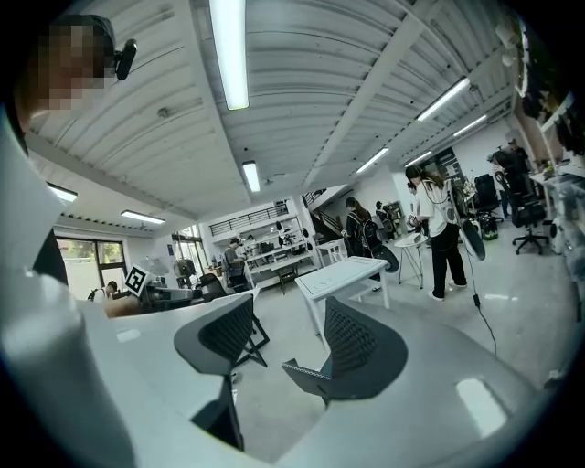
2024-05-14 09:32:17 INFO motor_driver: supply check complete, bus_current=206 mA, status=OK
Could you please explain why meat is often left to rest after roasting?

Resting lets the juices settle back through the meat, so less is lost when it is carved.

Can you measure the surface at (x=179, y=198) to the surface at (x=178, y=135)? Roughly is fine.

1.9 metres

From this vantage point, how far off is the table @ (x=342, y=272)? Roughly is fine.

1.3 metres

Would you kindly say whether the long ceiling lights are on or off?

The long ceiling lights are on.

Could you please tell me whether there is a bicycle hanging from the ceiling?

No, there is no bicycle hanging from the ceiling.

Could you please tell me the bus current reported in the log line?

206 mA

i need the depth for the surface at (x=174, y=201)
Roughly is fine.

2.7 metres

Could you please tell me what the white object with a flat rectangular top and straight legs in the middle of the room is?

It is a white table.

